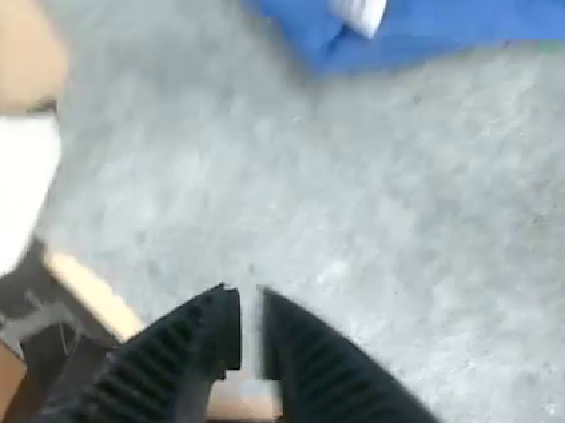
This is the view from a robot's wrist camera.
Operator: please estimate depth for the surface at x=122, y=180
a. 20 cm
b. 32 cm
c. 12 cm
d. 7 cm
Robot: a
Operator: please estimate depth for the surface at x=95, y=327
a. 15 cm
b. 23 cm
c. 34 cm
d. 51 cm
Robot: b
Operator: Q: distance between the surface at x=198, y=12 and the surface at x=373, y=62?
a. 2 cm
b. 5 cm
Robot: b
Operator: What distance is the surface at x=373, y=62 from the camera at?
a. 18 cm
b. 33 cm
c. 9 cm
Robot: a
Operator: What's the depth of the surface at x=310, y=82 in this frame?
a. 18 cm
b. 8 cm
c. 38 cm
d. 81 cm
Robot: a
